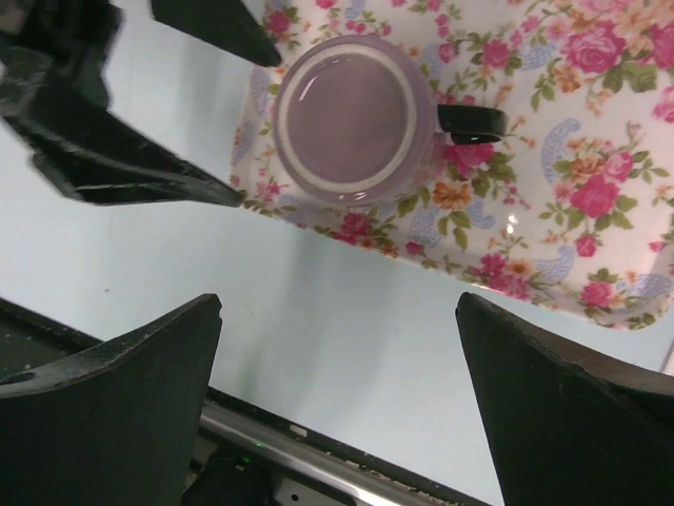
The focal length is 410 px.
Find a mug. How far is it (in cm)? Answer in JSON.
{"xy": [361, 125], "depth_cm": 20.0}
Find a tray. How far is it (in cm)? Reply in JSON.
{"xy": [553, 216], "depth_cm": 25.8}
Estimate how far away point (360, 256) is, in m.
0.298
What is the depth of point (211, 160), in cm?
32.2
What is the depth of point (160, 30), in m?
0.321
